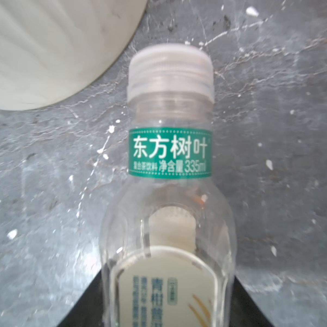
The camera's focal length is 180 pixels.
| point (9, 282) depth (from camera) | 15 centimetres |
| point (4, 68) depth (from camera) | 9 centimetres |
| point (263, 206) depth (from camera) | 13 centimetres |
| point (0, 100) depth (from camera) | 12 centimetres |
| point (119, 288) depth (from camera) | 6 centimetres |
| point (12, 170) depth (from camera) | 15 centimetres |
